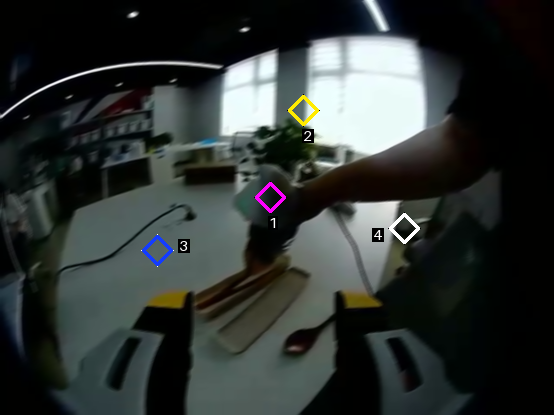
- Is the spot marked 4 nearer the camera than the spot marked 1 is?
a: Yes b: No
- b
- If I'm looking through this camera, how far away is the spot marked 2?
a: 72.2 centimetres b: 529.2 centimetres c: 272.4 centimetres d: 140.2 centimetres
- c
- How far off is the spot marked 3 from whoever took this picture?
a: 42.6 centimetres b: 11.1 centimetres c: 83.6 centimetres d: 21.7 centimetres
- a
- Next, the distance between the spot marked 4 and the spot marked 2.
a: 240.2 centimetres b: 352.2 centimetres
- a
